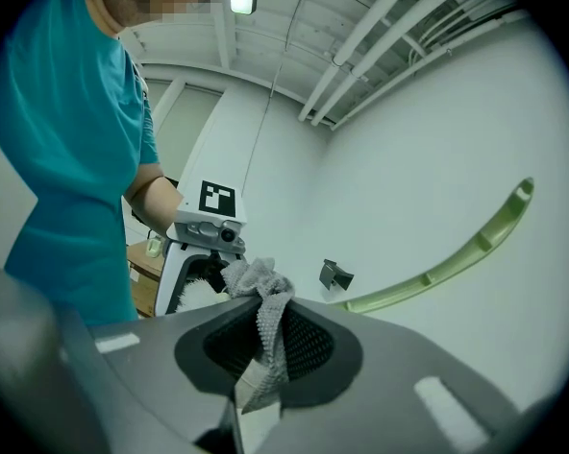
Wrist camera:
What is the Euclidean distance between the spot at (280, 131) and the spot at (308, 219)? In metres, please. 1.17 m
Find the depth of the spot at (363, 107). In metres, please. 1.11 m
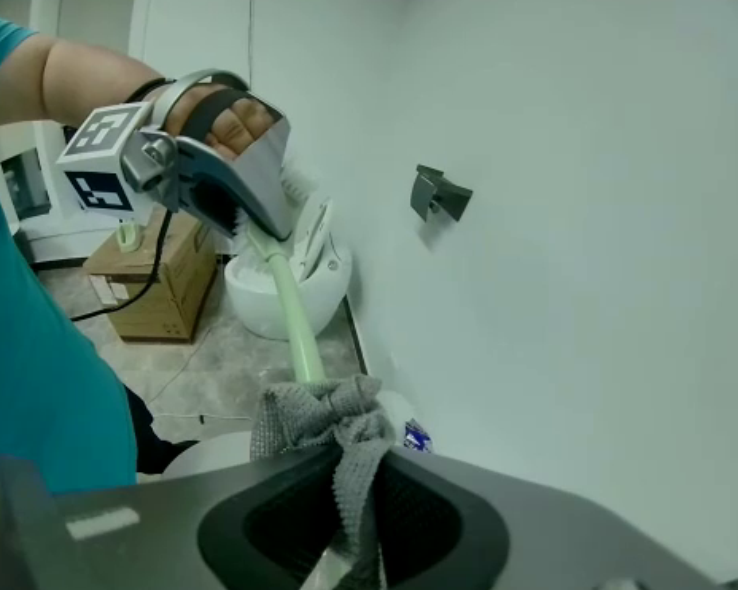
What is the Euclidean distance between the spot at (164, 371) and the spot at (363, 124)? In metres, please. 1.91 m
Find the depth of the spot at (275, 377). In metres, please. 1.23 m
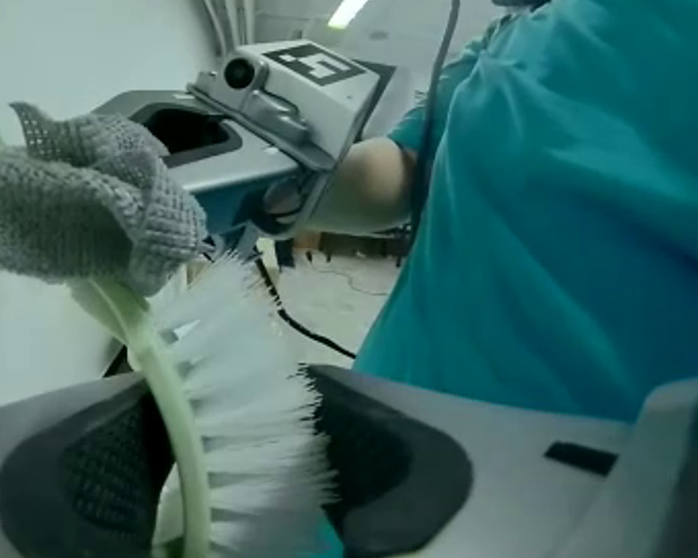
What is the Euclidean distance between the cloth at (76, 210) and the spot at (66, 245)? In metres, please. 0.01 m
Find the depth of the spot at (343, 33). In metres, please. 3.12 m
